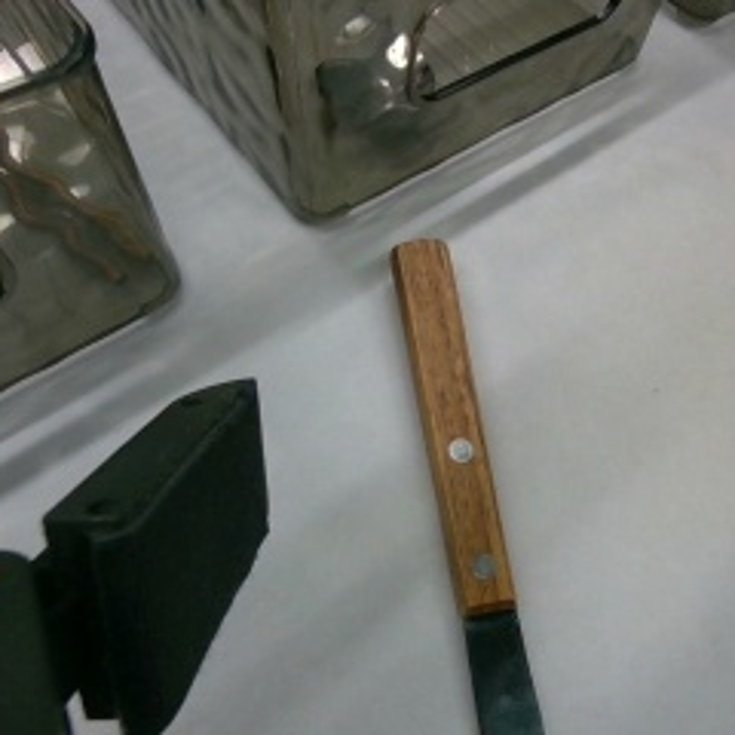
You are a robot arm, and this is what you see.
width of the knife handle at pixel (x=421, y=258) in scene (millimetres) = 14
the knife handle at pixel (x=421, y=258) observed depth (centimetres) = 18
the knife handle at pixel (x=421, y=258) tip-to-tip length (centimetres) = 10
